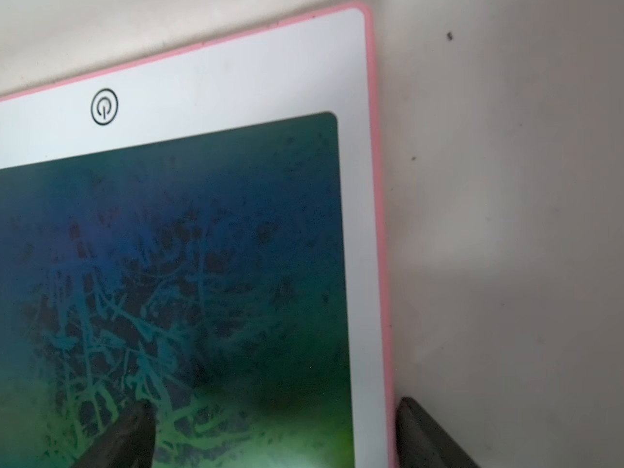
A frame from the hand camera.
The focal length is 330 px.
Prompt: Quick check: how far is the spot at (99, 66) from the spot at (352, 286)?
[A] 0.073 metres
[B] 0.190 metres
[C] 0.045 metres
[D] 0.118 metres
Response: D

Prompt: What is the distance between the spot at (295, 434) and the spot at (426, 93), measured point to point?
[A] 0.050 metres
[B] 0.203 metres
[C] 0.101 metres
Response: C

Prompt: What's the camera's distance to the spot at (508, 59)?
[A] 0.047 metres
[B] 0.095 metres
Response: B

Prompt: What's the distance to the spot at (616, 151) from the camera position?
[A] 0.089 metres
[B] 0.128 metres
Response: A

